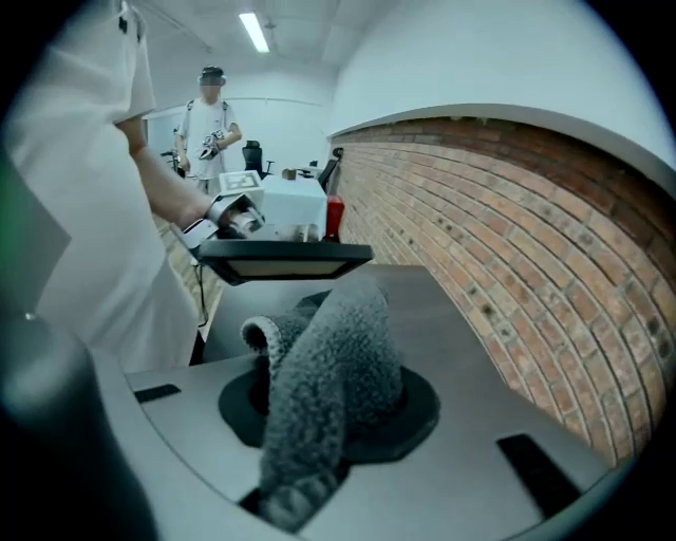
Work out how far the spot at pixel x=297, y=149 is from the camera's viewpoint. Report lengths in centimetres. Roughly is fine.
316

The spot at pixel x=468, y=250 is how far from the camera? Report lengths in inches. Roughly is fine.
20

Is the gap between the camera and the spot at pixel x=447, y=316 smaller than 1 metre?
yes

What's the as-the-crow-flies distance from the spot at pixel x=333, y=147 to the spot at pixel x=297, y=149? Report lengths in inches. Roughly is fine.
35

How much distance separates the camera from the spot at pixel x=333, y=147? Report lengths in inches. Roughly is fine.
115

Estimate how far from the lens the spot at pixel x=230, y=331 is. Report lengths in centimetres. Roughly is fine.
33

